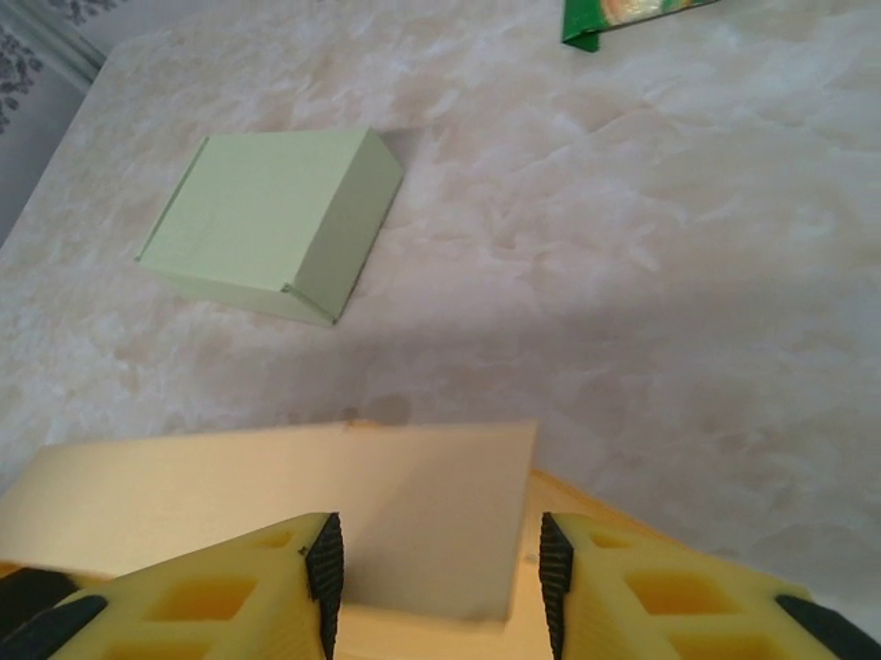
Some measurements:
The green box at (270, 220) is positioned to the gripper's left.
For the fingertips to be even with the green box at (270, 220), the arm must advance 22.9 cm.
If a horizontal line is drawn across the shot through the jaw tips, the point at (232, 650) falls below it.
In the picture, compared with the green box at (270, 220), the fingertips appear lower.
